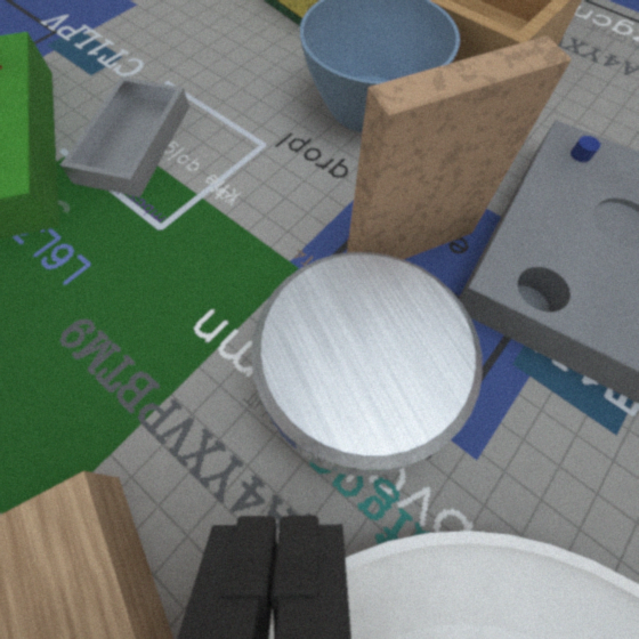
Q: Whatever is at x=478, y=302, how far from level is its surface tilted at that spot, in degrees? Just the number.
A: 90
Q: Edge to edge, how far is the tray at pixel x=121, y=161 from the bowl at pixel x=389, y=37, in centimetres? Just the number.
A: 7.4
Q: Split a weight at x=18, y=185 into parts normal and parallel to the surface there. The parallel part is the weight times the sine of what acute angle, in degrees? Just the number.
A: 0
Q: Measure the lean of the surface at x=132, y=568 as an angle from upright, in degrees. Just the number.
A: 0
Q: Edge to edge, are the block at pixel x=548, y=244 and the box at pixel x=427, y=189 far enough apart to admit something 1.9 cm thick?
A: No
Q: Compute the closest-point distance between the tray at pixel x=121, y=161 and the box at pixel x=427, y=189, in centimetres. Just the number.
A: 11.6
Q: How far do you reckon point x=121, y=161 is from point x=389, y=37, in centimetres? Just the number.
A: 17.5
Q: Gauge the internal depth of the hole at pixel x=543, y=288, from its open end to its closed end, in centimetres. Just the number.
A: 1.7
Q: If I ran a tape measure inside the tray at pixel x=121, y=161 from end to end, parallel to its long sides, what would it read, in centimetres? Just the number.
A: 6.7
